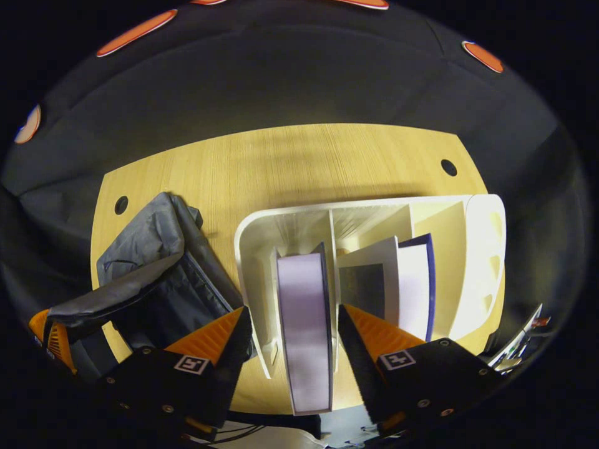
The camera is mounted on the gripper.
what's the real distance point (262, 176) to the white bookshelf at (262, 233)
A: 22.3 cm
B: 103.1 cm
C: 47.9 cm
A: 22.3 cm
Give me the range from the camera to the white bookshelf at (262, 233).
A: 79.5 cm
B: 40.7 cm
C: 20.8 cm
C: 20.8 cm
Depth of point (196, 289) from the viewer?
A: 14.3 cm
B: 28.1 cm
B: 28.1 cm
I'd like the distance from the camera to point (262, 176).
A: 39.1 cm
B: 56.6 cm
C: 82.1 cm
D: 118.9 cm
A: 39.1 cm
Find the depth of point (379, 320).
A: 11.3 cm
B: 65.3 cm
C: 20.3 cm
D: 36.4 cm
A: 11.3 cm
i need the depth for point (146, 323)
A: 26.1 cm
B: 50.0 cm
A: 26.1 cm
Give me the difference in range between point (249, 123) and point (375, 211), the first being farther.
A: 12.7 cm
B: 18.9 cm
B: 18.9 cm
